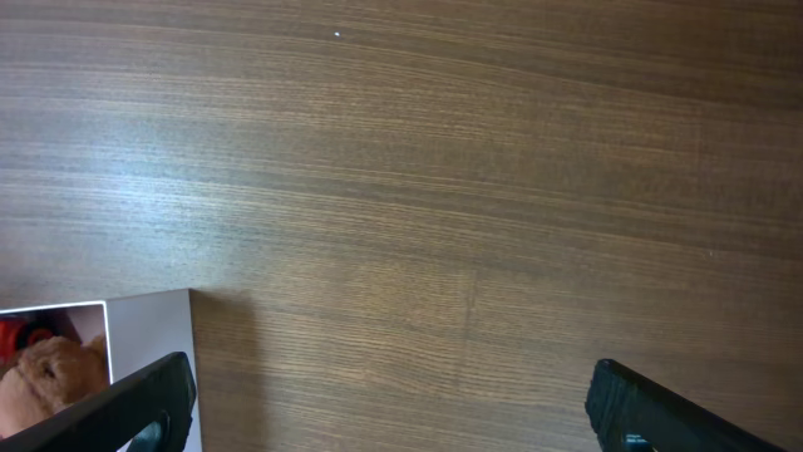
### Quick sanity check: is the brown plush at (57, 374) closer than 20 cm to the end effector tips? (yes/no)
No.

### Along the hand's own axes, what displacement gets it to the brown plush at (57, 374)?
Left by 20.3 cm; down by 10.9 cm; forward by 10.7 cm.

